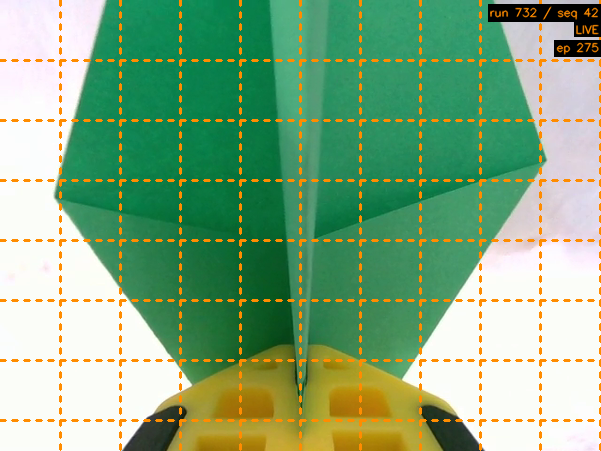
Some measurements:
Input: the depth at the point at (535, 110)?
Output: 106 mm
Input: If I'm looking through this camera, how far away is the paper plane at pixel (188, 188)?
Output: 81 mm
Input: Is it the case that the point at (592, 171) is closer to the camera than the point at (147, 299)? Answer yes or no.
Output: no
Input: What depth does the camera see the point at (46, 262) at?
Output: 144 mm
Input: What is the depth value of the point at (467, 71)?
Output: 85 mm
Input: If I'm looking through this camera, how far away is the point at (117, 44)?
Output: 74 mm
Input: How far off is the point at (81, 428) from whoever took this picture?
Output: 167 mm
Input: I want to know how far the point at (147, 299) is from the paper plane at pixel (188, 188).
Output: 28 mm
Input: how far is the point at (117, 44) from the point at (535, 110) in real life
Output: 110 mm
